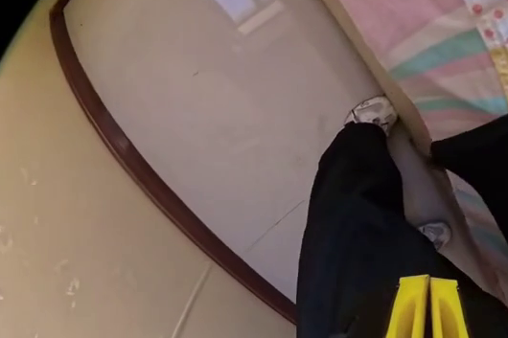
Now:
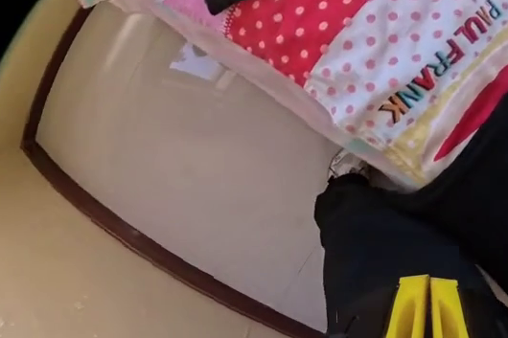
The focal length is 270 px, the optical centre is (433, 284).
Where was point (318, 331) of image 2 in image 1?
[283, 295]
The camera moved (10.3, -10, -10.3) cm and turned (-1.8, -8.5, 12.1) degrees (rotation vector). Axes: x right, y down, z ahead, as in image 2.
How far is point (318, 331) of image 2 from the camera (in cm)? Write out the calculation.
Match in image 1: (283, 295)
Lens distortion: too large to triangulate
Estimated depth: about 120.3 cm
